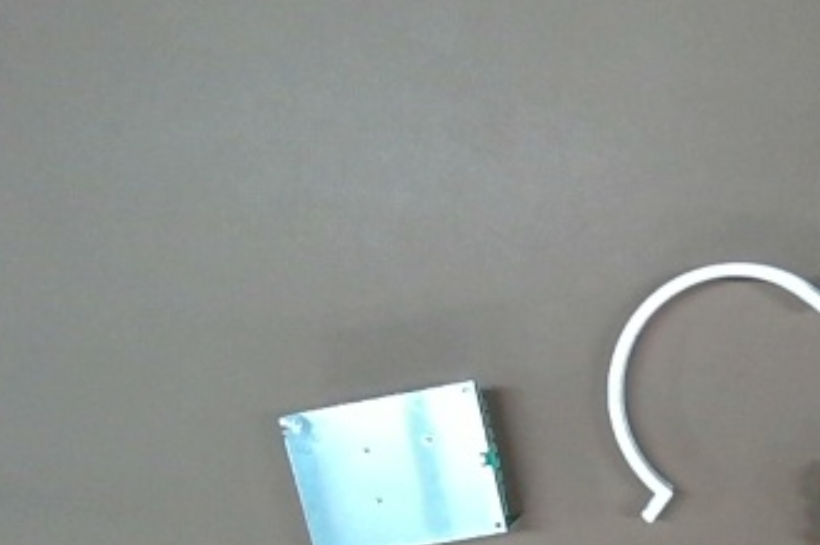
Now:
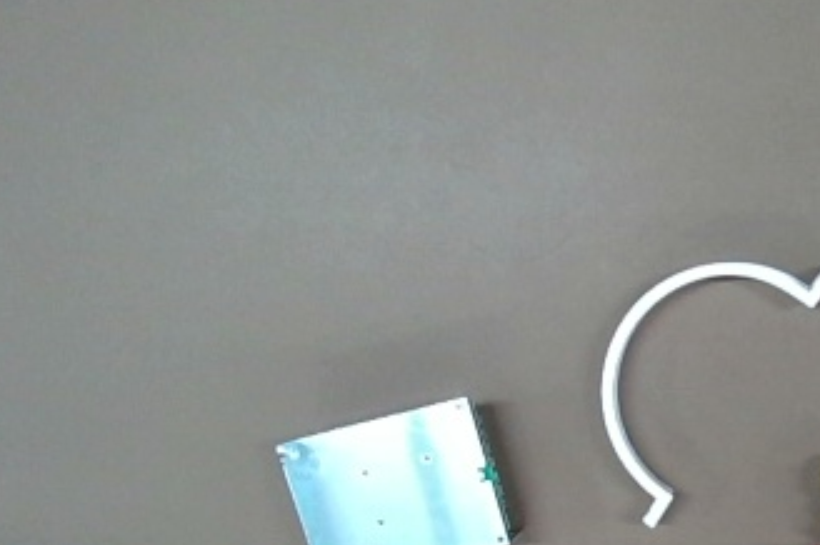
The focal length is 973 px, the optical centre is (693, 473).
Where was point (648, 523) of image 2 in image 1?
[647, 518]
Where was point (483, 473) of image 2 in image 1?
[485, 458]
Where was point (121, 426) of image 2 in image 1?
[123, 388]
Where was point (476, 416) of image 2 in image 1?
[481, 400]
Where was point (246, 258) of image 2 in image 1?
[259, 228]
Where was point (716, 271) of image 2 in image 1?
[729, 271]
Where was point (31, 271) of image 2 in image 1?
[41, 227]
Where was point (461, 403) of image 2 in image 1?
[467, 387]
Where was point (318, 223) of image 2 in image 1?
[334, 198]
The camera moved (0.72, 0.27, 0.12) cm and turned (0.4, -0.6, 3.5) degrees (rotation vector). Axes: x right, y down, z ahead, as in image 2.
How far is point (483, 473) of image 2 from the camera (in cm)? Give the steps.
In image 1: (485, 458)
Lens distortion: small
Without the rotation = (485, 458) rotated by (-0.4, 0.6, -3.5) degrees = (495, 477)
Disparity in x = 495 - 483 = 12 px
Pixels from centre = 495 - 693 = -198 px
Depth = (focal length · move right - pixels from centre · move ahead) / disparity = (973 · 0.72 - (-198) · 0.12) / 12 = (700.56 - (-23.76)) / 12 = 724.32 / 12 = 60.4 cm
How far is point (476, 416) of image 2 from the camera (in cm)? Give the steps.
In image 1: (481, 400)
Lens distortion: small
Without the rotation = (481, 400) rotated by (-0.4, 0.6, -3.5) degrees = (488, 420)
Disparity in x = 488 - 476 = 12 px
Pixels from centre = 488 - 693 = -205 px
Depth = (focal length · move right - pixels from centre · move ahead) / disparity = (973 · 0.72 - (-205) · 0.12) / 12 = (700.56 - (-24.6)) / 12 = 725.16 / 12 = 60.4 cm
